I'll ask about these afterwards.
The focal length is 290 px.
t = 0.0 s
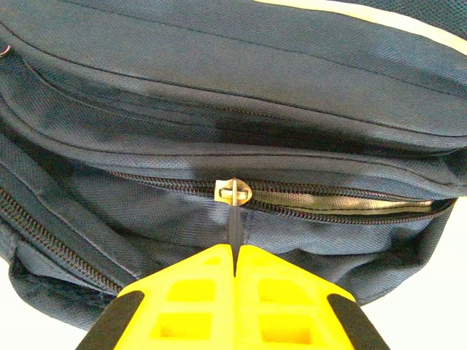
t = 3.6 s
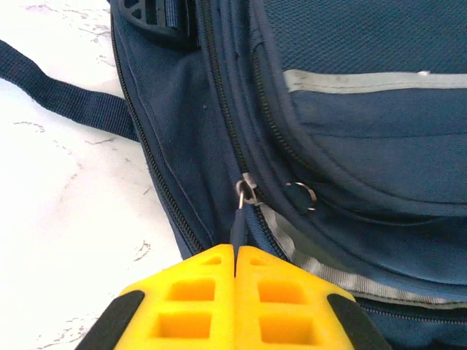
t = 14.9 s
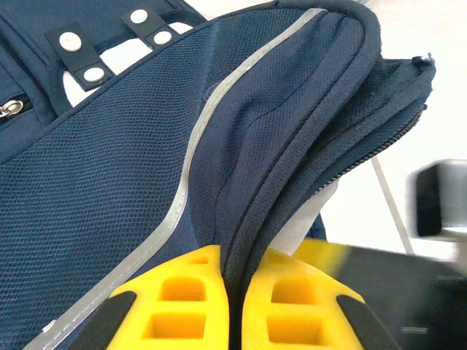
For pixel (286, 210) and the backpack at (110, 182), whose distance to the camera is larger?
The backpack at (110, 182).
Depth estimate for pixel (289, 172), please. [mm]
69 millimetres.
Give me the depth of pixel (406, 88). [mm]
72 millimetres.
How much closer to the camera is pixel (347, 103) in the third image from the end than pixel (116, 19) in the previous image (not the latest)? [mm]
42 millimetres.
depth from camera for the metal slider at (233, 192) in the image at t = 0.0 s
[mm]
113 millimetres.
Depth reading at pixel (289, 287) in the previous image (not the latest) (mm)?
71 millimetres.
